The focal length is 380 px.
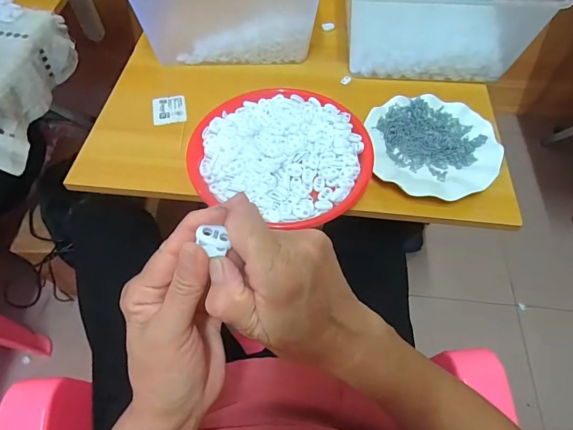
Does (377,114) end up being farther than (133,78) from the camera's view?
No

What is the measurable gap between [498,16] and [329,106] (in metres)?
0.326

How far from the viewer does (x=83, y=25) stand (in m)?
1.057

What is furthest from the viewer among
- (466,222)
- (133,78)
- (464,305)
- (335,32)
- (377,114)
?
(464,305)

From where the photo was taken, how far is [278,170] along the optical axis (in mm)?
484

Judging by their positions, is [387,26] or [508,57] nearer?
[508,57]

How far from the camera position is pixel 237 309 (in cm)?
20.6

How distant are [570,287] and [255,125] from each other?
0.890 m

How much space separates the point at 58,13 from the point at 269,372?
0.753 metres

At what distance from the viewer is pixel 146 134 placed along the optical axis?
554 millimetres

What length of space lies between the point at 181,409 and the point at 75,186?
388 mm

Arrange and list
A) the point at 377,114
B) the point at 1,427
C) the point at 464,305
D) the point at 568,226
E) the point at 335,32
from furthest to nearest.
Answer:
1. the point at 568,226
2. the point at 464,305
3. the point at 335,32
4. the point at 377,114
5. the point at 1,427

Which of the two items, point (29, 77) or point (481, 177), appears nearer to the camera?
point (481, 177)

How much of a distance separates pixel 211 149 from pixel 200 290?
1.013 feet

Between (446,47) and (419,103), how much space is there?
0.455 feet

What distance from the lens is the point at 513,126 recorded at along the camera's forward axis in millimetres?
1125

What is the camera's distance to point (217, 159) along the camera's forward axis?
48.4 cm

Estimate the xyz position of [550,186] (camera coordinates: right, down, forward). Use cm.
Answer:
(75.6, -8.2, 109.2)

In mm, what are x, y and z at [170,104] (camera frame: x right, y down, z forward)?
(-174, -165, 571)

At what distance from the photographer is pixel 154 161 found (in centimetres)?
54.7

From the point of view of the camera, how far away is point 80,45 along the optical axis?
1106 millimetres

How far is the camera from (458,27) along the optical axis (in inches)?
24.50

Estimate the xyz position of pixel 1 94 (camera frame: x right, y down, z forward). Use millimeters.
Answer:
(-445, -188, 595)
